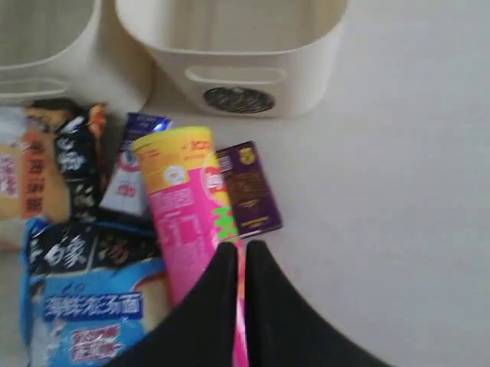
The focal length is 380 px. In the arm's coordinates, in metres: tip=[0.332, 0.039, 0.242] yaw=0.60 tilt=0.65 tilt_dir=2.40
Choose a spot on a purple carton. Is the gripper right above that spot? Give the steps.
Purple carton: at (249, 187)
Where the gripper would land: (280, 272)
Error right in the picture ≈ -0.027 m
Error up in the picture ≈ 0.077 m
Picture right, in the arm's axes = (cos(yaw), sin(yaw)) = (cos(0.60), sin(0.60)) = (0.825, 0.565)
Picture up, in the arm's axes = (-sin(yaw), cos(yaw)) = (-0.565, 0.825)
Move = error right × picture right + error up × picture up = -0.027 × (0.825, 0.565) + 0.077 × (-0.565, 0.825) = (-0.066, 0.048) m
Goal = tip + move = (0.332, 0.039) + (-0.066, 0.048) = (0.266, 0.087) m
Length of the move = √((-0.066)² + 0.048²) = 0.082 m
Lined up (within 0.02 m)? 0.082 ≥ 0.02, so no
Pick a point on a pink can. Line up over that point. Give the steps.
Pink can: at (184, 221)
Where the gripper would land: (280, 272)
Error right in the picture ≈ -0.072 m
Error up in the picture ≈ 0.037 m
Picture right, in the arm's axes = (cos(yaw), sin(yaw)) = (cos(0.60), sin(0.60)) = (0.825, 0.565)
Picture up, in the arm's axes = (-sin(yaw), cos(yaw)) = (-0.565, 0.825)
Move = error right × picture right + error up × picture up = -0.072 × (0.825, 0.565) + 0.037 × (-0.565, 0.825) = (-0.080, -0.010) m
Goal = tip + move = (0.332, 0.039) + (-0.080, -0.010) = (0.252, 0.029) m
Length of the move = √((-0.080)² + (-0.010)²) = 0.081 m
Lined up already (within 0.02 m)? 0.081 ≥ 0.02, so no
